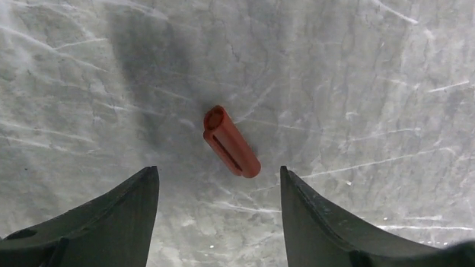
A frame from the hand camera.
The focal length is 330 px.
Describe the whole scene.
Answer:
The camera looks down at a grey surface marked with pale streaks and soft shadows. A small reddish-brown cylindrical object with a slot along its side lies near the middle. Two dark gripper fingers reach in from the bottom left and bottom right, and nothing else is on the surface.
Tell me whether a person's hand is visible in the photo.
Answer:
No, there is no person's hand in view.
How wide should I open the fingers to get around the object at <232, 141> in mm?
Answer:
14
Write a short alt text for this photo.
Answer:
A small reddish-brown cylinder lies on a grey, streaked surface between two dark gripper fingers.
